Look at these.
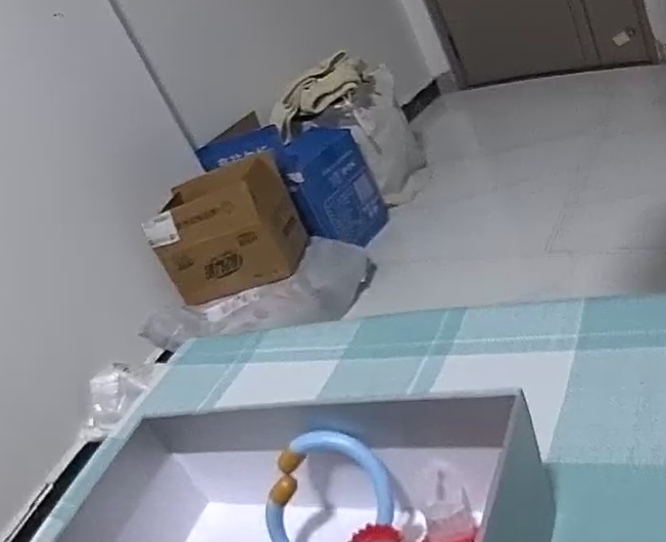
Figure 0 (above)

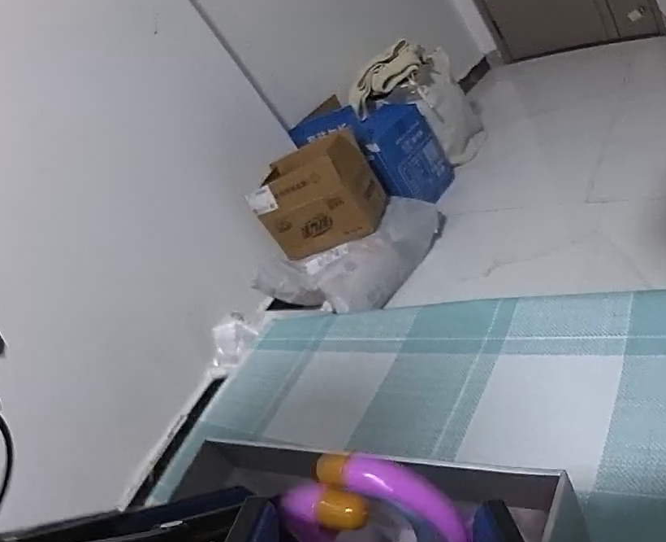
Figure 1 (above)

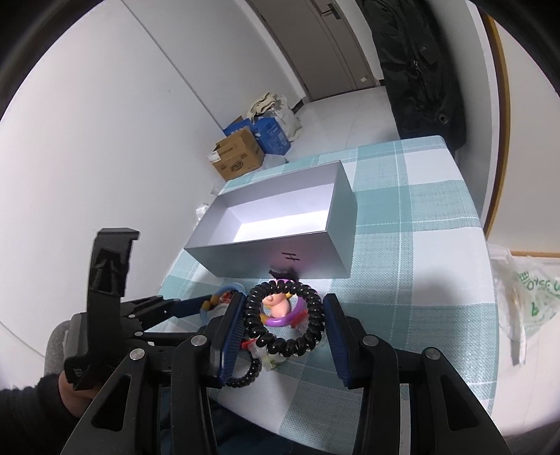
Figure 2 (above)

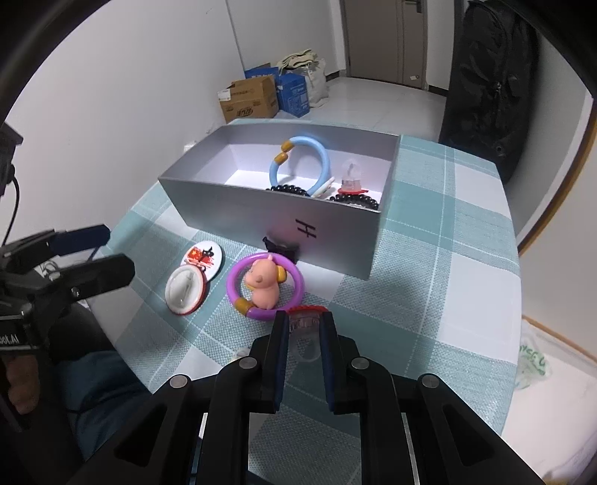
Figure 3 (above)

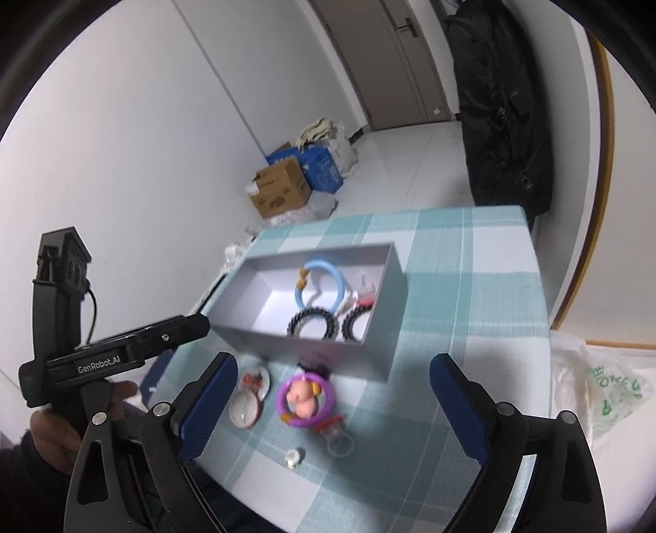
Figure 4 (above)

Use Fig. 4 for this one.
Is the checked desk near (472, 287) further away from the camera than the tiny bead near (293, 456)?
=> yes
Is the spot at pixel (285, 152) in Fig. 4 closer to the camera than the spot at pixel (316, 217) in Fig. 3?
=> no
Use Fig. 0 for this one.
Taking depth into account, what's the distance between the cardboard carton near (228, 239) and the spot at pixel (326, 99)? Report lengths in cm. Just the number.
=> 49
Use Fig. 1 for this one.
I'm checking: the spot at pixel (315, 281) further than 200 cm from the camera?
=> no
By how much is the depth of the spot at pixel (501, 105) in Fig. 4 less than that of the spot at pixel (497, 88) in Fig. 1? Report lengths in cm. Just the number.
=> 180
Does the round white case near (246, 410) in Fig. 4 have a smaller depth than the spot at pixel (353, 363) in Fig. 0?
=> yes
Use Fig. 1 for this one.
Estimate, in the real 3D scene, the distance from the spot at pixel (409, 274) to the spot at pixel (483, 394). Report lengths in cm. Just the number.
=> 96
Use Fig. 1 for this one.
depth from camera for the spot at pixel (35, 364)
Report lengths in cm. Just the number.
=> 92
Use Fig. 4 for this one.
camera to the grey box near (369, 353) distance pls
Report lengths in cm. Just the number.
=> 16
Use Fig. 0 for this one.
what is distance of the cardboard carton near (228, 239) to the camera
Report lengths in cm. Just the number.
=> 124
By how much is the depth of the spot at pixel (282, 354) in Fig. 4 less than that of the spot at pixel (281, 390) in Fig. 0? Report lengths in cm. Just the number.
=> 16
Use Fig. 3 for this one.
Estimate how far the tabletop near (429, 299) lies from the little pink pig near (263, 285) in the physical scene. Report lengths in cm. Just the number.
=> 11
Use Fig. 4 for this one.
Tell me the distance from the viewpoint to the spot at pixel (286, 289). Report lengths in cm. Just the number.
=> 31
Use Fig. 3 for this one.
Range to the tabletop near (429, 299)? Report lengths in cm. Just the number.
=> 14
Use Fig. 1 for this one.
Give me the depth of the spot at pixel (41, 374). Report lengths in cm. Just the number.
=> 93
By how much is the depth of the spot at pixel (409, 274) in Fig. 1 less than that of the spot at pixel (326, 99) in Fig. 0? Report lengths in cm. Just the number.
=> 32
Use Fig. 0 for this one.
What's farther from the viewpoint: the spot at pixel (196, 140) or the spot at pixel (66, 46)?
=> spot at pixel (196, 140)
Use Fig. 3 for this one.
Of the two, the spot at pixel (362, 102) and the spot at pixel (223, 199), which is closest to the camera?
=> spot at pixel (223, 199)
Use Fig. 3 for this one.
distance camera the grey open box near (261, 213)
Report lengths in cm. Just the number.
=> 14
